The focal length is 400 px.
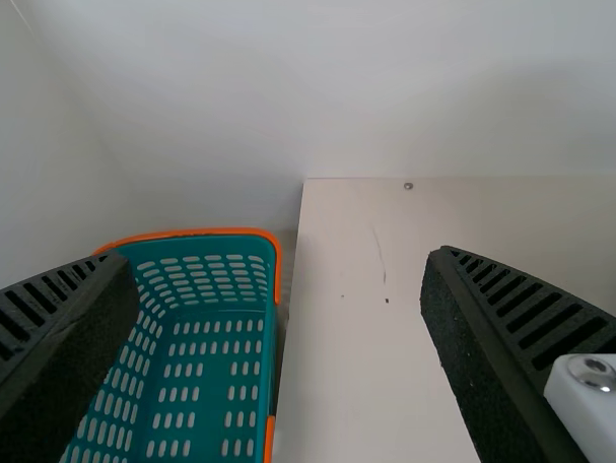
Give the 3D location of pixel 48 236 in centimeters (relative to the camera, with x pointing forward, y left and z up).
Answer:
(54.6, 36.2, -0.6)

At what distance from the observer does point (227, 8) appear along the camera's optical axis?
0.458 meters

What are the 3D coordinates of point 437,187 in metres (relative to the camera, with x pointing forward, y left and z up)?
(0.623, -0.205, 0.070)

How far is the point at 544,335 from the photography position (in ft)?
0.258

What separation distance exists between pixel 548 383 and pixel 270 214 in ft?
2.201

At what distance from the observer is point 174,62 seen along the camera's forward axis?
1.694 feet

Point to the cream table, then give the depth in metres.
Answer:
(358, 393), 0.443 metres

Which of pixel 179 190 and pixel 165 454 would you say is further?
pixel 179 190

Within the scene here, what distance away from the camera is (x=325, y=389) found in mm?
450

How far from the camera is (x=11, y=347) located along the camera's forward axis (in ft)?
0.247

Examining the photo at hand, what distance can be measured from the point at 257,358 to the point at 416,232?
327 millimetres

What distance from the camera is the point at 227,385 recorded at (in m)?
0.629

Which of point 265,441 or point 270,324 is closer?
point 265,441

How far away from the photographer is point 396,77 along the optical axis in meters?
0.501

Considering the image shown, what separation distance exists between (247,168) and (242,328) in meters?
0.274

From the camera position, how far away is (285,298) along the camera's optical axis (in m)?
0.589

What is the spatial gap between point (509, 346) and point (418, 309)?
1.443 ft

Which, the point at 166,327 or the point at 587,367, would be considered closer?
the point at 587,367
